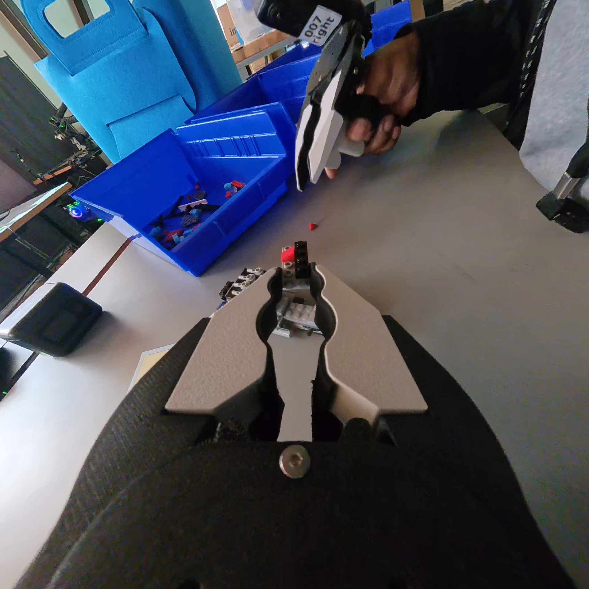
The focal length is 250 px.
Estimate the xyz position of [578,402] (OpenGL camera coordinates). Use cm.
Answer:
(14.3, -5.4, -12.4)

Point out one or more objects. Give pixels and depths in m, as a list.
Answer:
- black box (54, 318): 0.286 m
- blue felt carrier (111, 79): 0.463 m
- bin (261, 191): 0.315 m
- small grey lego sub-assembly (288, 275): 0.138 m
- table (159, 291): 0.320 m

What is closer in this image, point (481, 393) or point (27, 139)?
point (481, 393)

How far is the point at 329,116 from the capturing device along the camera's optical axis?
0.770 ft

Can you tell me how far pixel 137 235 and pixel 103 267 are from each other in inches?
8.34

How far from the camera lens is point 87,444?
0.208 metres

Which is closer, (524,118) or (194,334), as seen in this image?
(194,334)

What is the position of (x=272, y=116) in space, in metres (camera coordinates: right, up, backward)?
(-0.028, 0.226, -0.313)

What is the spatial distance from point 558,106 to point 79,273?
657 millimetres

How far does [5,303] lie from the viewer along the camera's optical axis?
8.690 ft

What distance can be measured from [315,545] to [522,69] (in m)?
0.430

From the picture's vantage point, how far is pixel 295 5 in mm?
229

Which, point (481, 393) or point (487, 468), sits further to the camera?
point (481, 393)

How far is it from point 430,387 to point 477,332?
12.3 centimetres

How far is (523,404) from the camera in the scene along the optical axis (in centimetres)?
13.1

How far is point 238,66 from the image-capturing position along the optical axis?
50.17 inches

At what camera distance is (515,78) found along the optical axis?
0.912ft

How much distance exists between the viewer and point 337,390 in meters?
0.069
